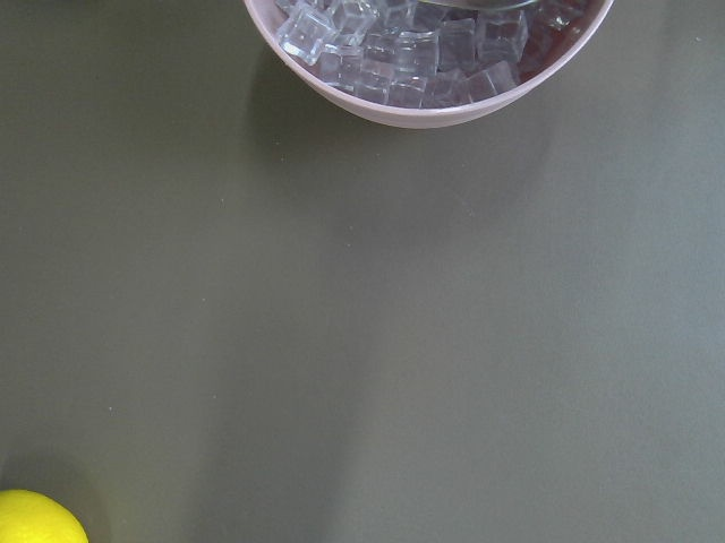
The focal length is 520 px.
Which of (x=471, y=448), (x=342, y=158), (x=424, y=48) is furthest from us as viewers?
(x=342, y=158)

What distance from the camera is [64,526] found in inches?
12.73

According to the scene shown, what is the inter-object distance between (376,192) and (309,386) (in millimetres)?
135

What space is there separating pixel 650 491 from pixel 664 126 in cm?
23.2

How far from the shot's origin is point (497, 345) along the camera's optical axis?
0.34 m

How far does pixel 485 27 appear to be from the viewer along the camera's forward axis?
28.8cm

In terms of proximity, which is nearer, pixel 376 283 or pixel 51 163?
pixel 376 283

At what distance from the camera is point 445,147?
349 mm

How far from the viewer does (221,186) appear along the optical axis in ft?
1.17

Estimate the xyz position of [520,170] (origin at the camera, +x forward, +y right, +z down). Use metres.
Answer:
(0.344, 0.103, -0.066)

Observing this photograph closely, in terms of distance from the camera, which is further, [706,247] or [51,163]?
[51,163]

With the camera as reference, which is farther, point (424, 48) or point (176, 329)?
point (176, 329)

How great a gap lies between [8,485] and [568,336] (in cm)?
38.3

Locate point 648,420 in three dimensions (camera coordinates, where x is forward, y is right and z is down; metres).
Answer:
(0.325, 0.177, 0.094)

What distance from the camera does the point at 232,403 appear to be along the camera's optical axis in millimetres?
344

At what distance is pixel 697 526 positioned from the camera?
0.32 m

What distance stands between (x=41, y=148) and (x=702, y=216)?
448 millimetres

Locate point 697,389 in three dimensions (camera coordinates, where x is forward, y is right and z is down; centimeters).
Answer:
(32.5, 20.7, 7.5)

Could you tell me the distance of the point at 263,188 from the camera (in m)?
0.35

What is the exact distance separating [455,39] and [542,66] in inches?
2.00

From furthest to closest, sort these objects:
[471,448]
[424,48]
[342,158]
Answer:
[342,158] > [471,448] > [424,48]

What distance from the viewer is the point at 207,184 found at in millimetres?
358
